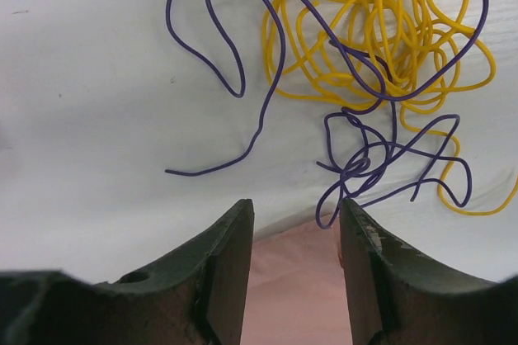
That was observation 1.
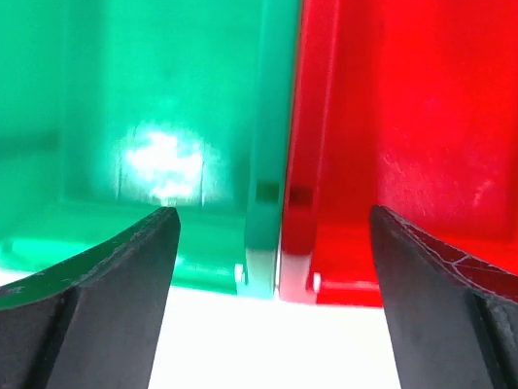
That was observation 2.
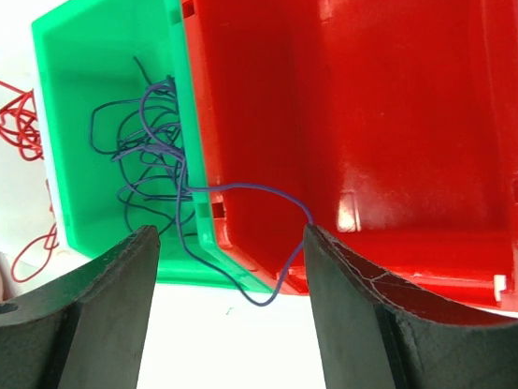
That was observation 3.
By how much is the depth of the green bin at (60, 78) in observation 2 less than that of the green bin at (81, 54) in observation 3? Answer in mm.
63 mm.
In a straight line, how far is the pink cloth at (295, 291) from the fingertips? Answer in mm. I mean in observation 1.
About 99 mm.
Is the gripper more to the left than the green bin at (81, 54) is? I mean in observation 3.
Nope.
